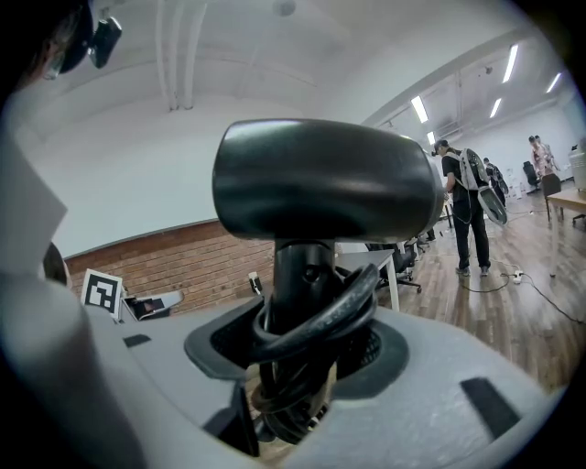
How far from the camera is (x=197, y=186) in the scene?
3.307 feet

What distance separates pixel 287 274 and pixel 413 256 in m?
2.008

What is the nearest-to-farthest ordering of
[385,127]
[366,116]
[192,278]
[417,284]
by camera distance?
[192,278], [366,116], [417,284], [385,127]

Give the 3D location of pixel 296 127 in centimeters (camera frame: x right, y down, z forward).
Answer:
(0.1, -5.7, 6.7)

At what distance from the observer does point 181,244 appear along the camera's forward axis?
39.13 inches

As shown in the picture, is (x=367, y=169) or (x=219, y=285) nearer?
(x=367, y=169)

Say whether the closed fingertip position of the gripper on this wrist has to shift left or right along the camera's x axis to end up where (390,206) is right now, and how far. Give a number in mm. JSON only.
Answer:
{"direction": "right", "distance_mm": 63}

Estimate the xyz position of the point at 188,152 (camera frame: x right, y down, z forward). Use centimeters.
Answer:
(-97.1, -71.0, 99.1)

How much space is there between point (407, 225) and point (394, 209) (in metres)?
0.020

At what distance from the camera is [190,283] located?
0.968m

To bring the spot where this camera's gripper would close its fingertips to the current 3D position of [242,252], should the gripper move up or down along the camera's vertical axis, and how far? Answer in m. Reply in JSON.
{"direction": "down", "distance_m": 0.161}

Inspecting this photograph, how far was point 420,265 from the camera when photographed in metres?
1.965

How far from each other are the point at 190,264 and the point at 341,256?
1449 millimetres

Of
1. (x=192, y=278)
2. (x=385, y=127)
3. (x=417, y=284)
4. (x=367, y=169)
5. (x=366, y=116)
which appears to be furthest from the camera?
(x=385, y=127)

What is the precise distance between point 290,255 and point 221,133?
169.2 cm

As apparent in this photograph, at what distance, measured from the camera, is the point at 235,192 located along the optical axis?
0.071 m

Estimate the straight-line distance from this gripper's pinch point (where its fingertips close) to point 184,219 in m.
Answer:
1.194

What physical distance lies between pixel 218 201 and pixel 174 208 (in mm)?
1230

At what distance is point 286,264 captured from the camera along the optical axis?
0.085m

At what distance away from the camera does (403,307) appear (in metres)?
1.270

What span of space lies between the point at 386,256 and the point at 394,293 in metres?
0.506

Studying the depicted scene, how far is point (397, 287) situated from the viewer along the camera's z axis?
1.689 meters

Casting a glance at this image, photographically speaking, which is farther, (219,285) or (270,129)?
(219,285)

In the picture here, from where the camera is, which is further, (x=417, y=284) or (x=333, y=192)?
(x=417, y=284)

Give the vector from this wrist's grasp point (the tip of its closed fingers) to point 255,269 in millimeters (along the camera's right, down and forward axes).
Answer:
(-362, 331, 1158)

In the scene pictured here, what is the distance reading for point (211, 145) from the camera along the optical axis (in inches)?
43.91

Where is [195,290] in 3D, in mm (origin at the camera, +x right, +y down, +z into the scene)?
(-832, 520, 971)
